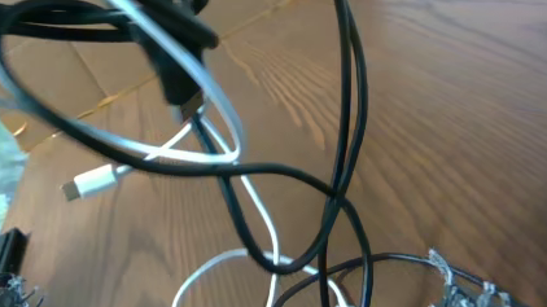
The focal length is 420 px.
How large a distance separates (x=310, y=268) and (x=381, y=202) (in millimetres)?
81

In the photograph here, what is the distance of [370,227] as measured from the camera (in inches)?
13.16

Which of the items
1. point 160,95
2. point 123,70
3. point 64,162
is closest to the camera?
point 64,162

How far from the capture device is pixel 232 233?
1.269ft

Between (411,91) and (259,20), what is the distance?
0.48m

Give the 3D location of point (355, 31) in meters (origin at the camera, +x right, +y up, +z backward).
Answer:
(0.114, 0.173, -0.629)

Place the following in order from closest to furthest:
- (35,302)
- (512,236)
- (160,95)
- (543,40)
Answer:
(512,236) < (35,302) < (543,40) < (160,95)

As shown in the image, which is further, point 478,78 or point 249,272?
point 478,78

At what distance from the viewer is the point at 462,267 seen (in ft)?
0.92

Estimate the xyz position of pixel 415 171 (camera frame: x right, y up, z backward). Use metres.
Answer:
(0.115, -0.016, -0.365)

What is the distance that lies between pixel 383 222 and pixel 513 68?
0.21 metres

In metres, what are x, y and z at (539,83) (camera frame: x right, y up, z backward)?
(0.226, 0.059, -0.395)

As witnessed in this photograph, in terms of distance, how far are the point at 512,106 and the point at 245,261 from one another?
10.29 inches

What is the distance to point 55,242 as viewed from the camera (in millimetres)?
495

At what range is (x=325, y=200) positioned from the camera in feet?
1.21

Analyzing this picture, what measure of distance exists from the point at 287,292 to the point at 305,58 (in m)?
0.40

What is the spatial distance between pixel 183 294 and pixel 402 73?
337 mm

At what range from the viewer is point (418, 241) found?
1.012 feet

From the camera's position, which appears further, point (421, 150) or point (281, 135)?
point (281, 135)

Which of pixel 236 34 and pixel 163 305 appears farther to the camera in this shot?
pixel 236 34

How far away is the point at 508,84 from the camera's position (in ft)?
1.34

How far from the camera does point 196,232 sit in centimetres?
40.8

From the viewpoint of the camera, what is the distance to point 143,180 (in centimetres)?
53.1
